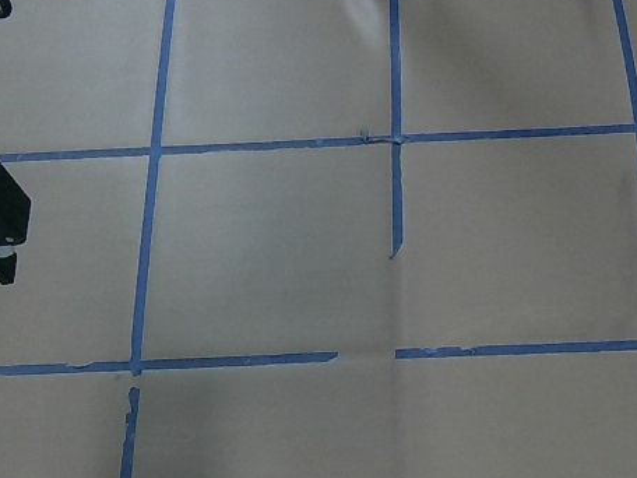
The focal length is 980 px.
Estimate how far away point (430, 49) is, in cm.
103.1
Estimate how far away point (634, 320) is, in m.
0.886
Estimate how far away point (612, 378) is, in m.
0.863
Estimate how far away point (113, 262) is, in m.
0.943
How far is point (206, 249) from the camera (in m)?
0.942
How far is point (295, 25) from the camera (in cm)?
105.1
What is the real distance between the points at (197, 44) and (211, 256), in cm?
26.5
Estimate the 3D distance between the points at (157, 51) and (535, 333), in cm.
51.4
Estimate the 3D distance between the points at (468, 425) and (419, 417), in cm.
4.3
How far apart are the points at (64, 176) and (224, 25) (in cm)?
24.1
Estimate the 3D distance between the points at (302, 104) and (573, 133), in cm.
27.7
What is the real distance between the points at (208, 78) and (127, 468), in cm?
43.5
